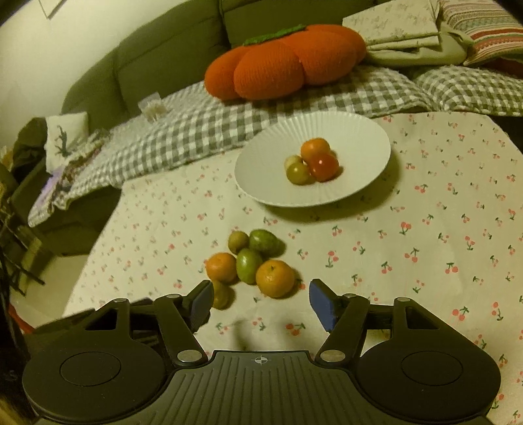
Operator: Does the orange fruit seen at [275, 276] measure less than 0.74 in from side to side? Reply YES or NO.
Robot: NO.
Operator: Report the depth value at the orange fruit seen at [275, 276]. (in inches)
Robot: 9 in.
Operator: Please tell me whether the white plate or the olive-green fruit seen at [249, 259] is farther from the camera.
Robot: The white plate.
